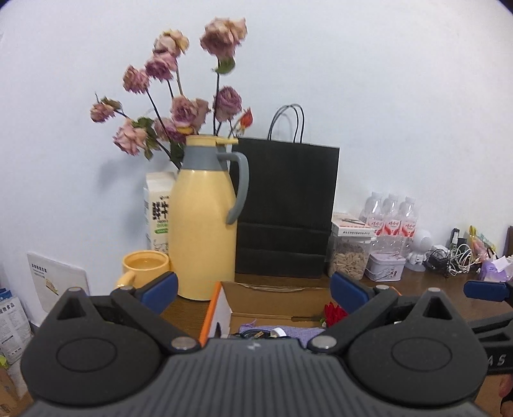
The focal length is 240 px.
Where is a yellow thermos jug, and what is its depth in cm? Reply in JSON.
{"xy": [205, 221], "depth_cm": 41.4}
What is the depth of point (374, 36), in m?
0.539
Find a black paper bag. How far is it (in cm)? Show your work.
Location: (285, 212)
Endpoints: (275, 276), (286, 142)
Apparent size = sqrt((286 - 275)^2 + (276 - 142)^2) = 134 px
Actual size: about 32.6 cm
Distance = focal length * actual size / apparent size = 240 * 32.6 / 134 = 58.4 cm
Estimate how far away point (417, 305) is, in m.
0.071
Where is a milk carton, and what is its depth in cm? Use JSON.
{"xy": [159, 212], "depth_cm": 49.3}
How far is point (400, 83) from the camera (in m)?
0.571
